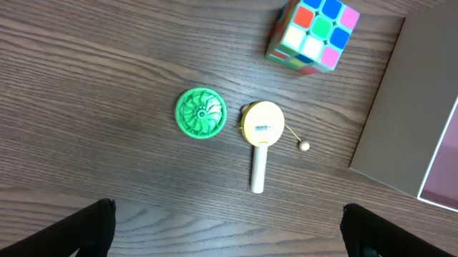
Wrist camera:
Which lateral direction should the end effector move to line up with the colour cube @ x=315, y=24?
right
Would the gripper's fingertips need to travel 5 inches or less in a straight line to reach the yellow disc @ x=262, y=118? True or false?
false
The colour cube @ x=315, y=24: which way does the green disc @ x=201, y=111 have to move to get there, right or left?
right
